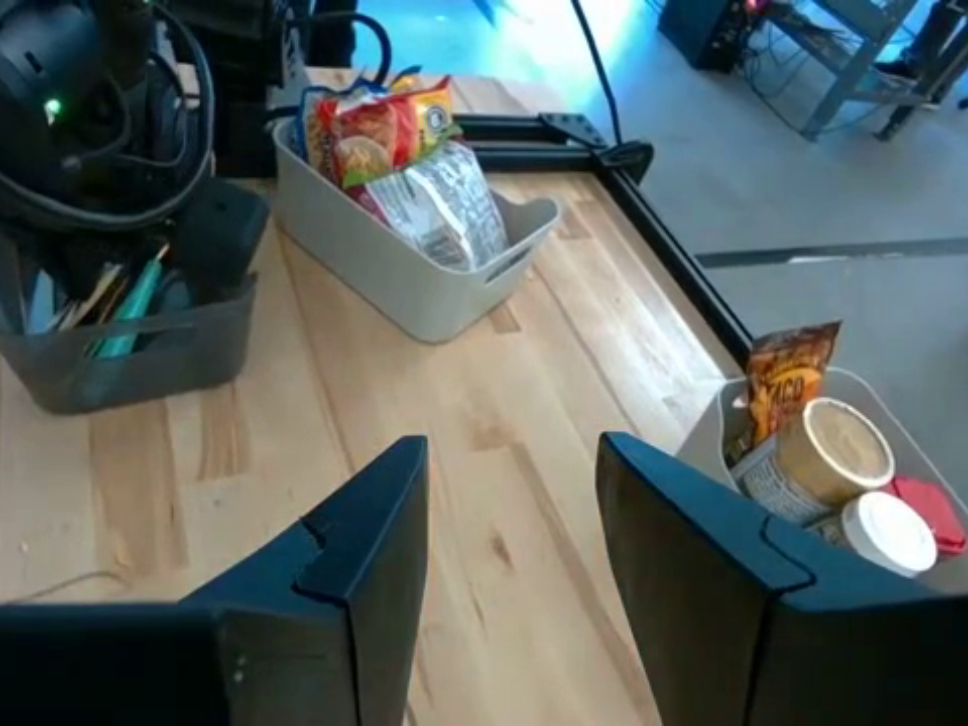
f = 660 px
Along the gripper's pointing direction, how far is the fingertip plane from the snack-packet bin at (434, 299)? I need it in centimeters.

34.0

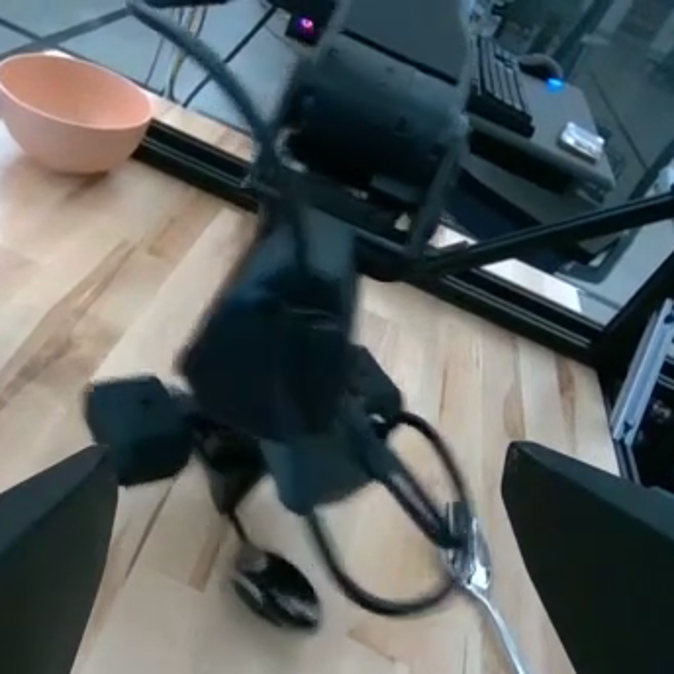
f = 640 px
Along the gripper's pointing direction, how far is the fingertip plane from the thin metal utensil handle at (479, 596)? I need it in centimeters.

24.7

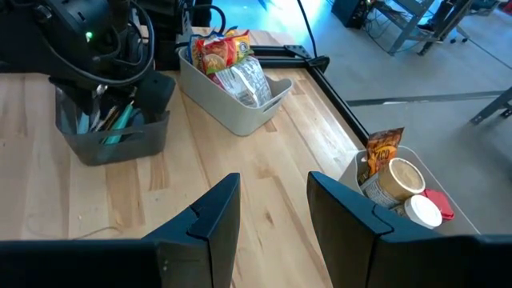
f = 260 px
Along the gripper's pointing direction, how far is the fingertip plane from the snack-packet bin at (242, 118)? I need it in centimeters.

33.9

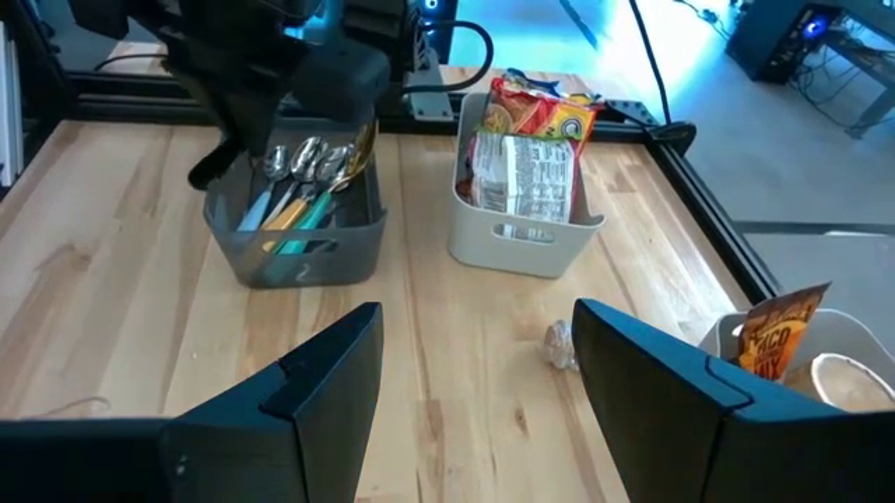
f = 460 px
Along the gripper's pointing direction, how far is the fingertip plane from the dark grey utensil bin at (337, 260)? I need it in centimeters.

25.5

